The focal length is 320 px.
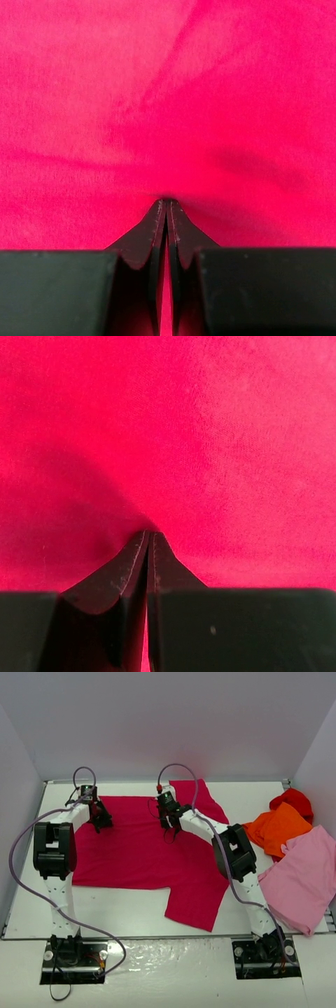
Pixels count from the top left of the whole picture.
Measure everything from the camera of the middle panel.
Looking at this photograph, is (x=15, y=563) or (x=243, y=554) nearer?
(x=15, y=563)

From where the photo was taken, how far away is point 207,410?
0.131 meters

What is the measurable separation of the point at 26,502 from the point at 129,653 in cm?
7.6

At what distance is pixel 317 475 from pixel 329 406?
0.114 feet

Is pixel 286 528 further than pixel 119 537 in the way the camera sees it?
Yes

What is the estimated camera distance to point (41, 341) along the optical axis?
9.9 cm

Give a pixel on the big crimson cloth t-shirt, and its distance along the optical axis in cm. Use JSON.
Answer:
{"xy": [232, 421], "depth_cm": 13.7}

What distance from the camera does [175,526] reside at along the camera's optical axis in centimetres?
14.8

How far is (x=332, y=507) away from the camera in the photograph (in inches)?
7.15

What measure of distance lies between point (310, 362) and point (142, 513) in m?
0.098

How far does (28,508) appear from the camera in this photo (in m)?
0.119

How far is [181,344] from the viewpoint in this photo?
0.116m

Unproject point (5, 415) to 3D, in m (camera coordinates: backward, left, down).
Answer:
(-0.104, 0.053, -0.029)

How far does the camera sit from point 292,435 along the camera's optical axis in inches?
5.98

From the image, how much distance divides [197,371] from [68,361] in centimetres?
4.8

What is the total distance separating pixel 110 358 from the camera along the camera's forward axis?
0.358 feet

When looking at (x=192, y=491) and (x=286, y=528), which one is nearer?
(x=192, y=491)

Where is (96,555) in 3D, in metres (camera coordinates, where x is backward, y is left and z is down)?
(-0.139, 0.031, 0.022)
